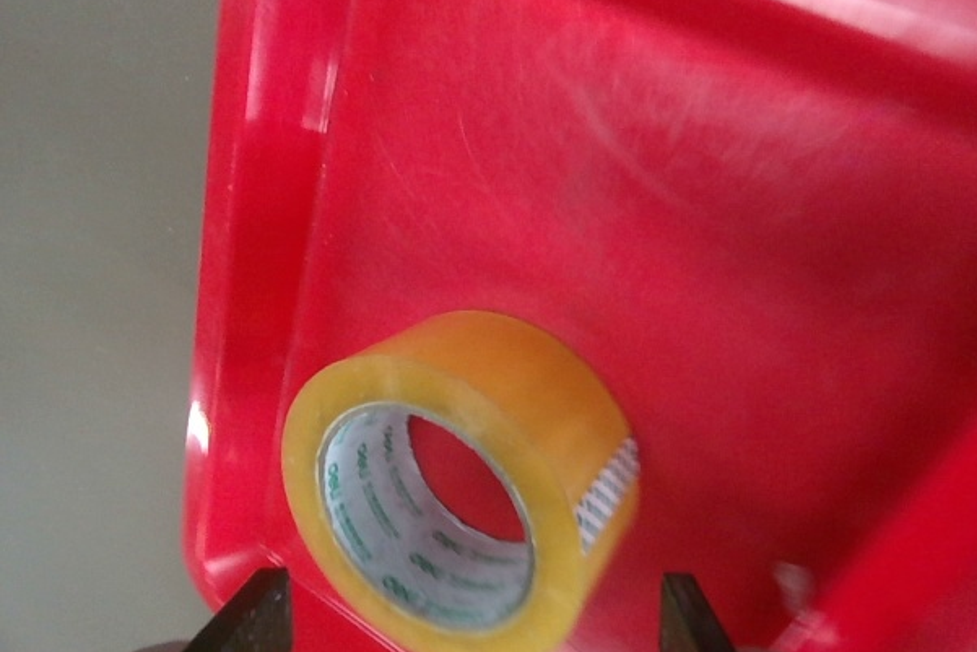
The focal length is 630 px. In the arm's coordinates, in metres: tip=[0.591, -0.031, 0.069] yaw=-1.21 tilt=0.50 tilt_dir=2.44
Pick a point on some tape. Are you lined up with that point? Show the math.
Tape: pixel (464, 486)
Spot straight below the gripper: (516, 543)
Offset right in the image ≈ -0.046 m
Offset up in the image ≈ -0.021 m, ignoring height (the point only appears above the landing spot because of the viewpoint)
Image right, in the arm's axes = (cos(yaw), sin(yaw)) = (cos(-1.21), sin(-1.21)) = (0.353, -0.936)
Image up, in the arm's axes = (-sin(yaw), cos(yaw)) = (0.936, 0.353)
Move = offset right × image right + offset up × image up = -0.046 × (0.353, -0.936) + (-0.021) × (0.936, 0.353) = (-0.036, 0.036) m
New position = tip + move = (0.591, -0.031) + (-0.036, 0.036) = (0.555, 0.005) m
Length of the move = √((-0.036)² + 0.036²) = 0.051 m
Lined up (within 0.02 m)? 0.051 ≥ 0.02, so no
